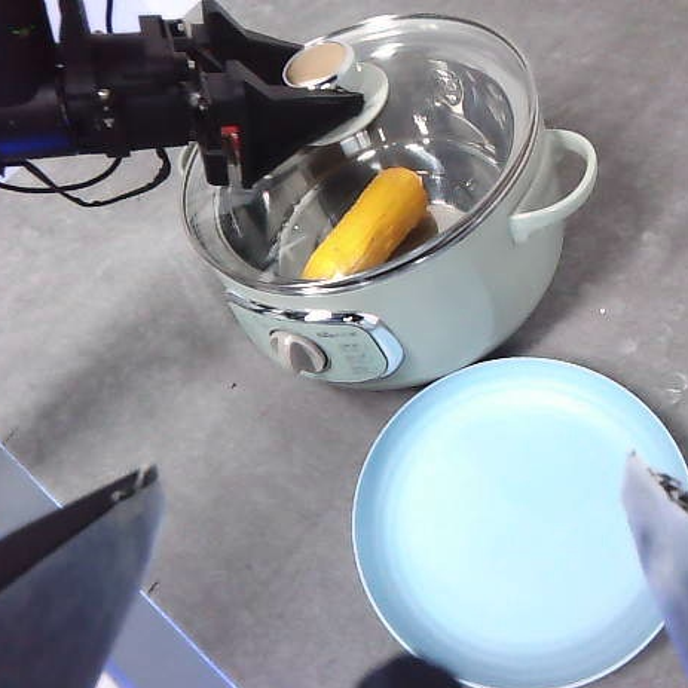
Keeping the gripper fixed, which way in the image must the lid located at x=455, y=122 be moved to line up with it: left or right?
left
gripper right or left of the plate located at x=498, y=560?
left
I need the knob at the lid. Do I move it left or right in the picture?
right
